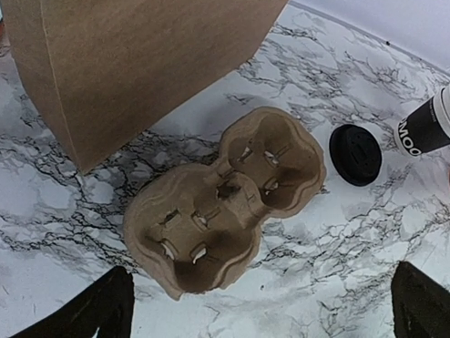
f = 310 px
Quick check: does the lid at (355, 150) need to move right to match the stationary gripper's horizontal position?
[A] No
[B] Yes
[A]
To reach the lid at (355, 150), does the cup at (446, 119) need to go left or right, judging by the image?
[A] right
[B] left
[B]
